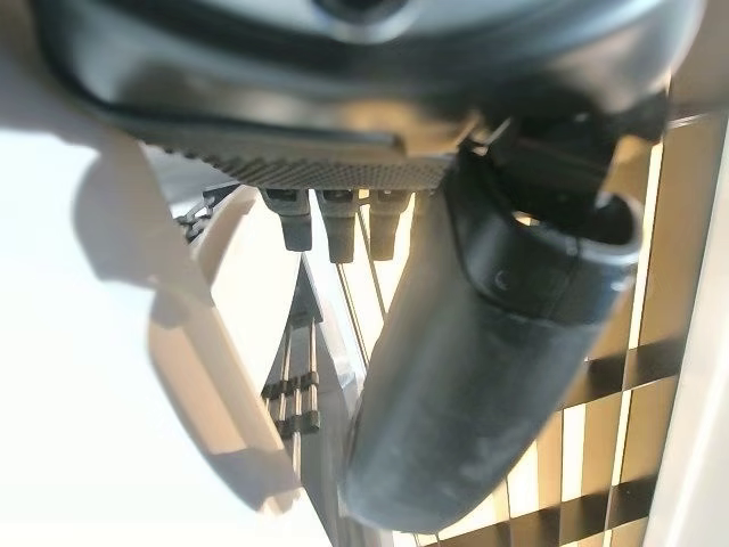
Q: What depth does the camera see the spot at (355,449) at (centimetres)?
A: 8.3 centimetres
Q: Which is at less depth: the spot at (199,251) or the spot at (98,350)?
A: The spot at (98,350)
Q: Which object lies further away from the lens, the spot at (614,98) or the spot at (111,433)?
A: The spot at (111,433)
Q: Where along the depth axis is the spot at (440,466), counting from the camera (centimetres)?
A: 7.0 centimetres
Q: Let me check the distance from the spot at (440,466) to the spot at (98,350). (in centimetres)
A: 7.2 centimetres
